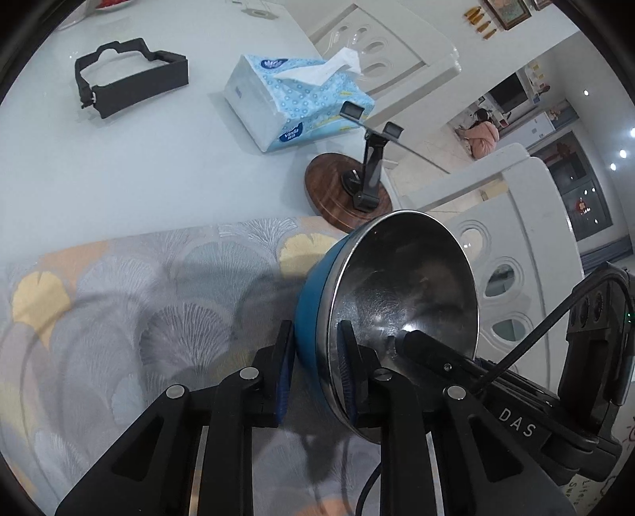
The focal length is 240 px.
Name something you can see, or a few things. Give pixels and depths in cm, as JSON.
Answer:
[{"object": "bowl", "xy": [401, 301], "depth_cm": 16.1}, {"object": "blue tissue pack", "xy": [293, 99], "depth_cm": 16.1}, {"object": "white worktop", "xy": [139, 167], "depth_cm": 13.7}, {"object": "placemat", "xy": [139, 317], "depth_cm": 10.6}]

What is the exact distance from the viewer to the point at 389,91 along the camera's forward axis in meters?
0.31

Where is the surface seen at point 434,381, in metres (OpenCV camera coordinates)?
(0.074, 0.072, 0.126)

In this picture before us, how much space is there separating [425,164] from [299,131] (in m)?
2.12

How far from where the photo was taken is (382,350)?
157mm

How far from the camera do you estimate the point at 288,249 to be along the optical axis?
16.1 centimetres

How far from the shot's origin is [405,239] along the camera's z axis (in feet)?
0.45

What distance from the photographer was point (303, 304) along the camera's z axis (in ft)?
0.35

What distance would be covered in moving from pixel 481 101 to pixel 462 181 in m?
3.94

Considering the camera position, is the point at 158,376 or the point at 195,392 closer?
the point at 195,392

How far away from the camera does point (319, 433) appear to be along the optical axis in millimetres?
134

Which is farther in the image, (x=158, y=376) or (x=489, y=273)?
(x=489, y=273)

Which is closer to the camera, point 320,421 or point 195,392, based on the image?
point 195,392

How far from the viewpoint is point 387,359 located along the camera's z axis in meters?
0.15

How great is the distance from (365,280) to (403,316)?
0.139ft

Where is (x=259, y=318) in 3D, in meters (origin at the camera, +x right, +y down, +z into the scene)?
(-0.032, 0.031, 0.140)

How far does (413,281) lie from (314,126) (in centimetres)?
15.6

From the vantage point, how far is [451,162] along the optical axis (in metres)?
2.30
